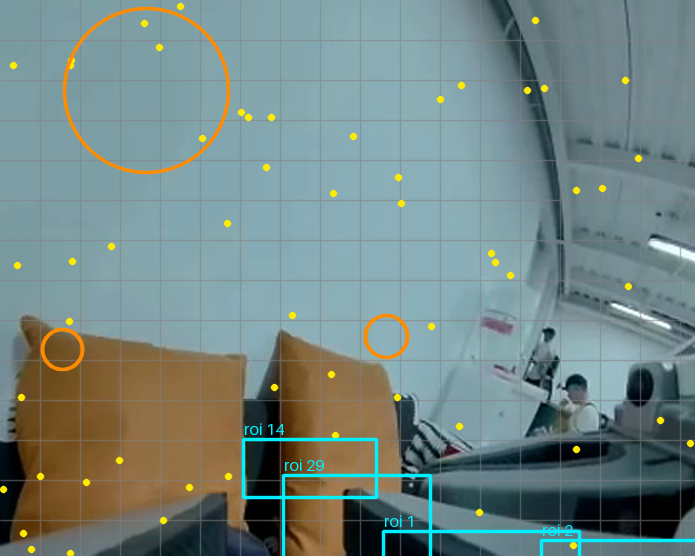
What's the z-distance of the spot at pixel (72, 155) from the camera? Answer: 33.1 cm
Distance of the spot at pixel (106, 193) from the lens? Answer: 37.8 cm
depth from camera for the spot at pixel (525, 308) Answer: 156.0 cm
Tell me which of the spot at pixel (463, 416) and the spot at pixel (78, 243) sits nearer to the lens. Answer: the spot at pixel (78, 243)
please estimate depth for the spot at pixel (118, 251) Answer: 40.4 cm
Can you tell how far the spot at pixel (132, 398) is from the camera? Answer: 28.8 cm
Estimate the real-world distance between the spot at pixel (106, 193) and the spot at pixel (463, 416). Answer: 179.2 cm
